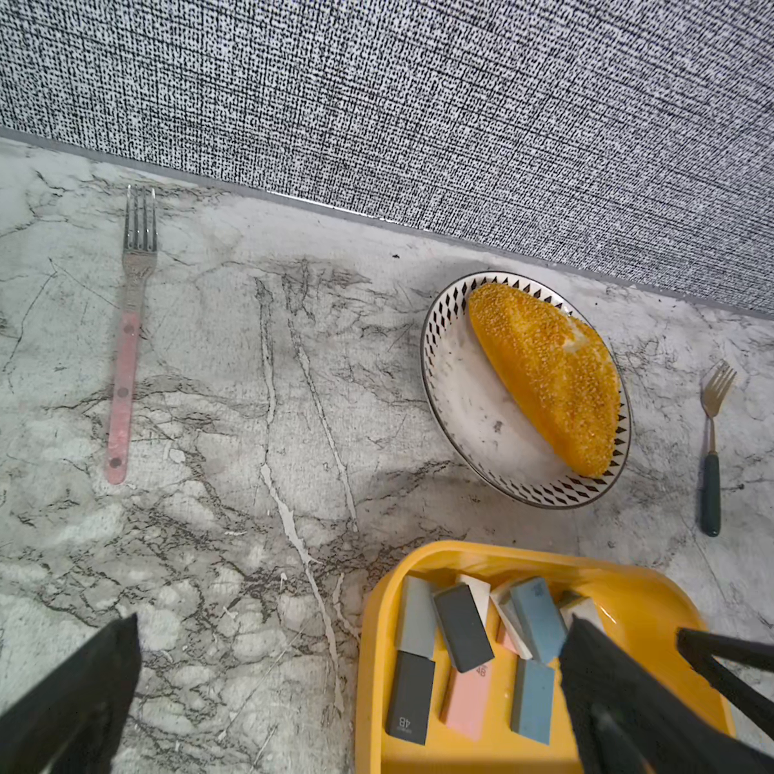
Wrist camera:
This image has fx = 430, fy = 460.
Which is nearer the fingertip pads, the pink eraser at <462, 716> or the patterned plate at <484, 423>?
pink eraser

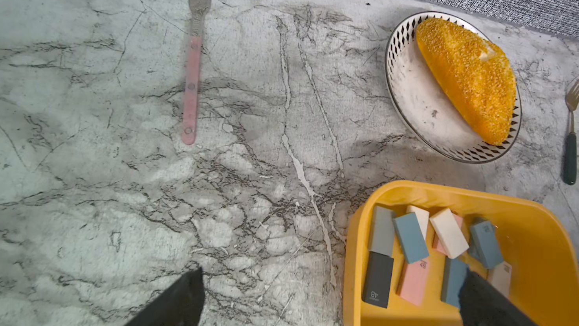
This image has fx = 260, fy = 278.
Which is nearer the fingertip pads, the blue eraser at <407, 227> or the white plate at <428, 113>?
blue eraser

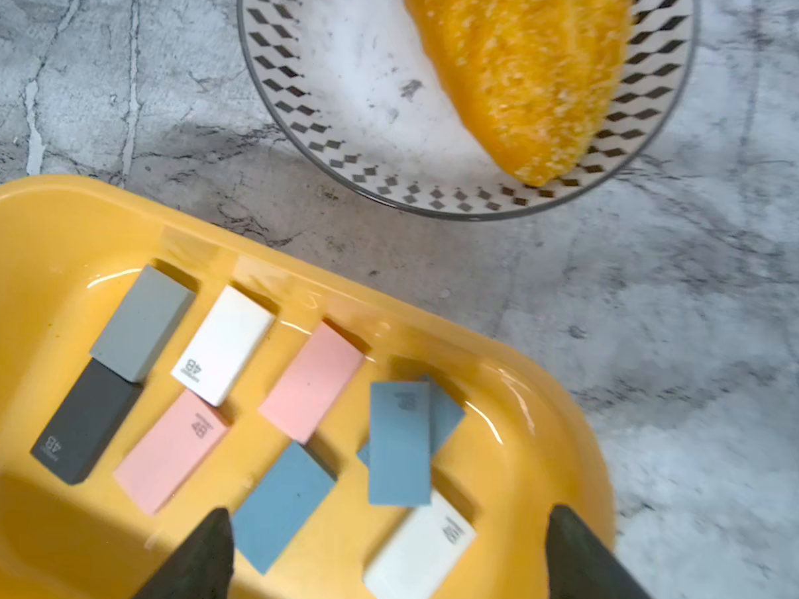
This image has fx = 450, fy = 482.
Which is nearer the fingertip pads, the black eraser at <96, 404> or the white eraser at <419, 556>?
white eraser

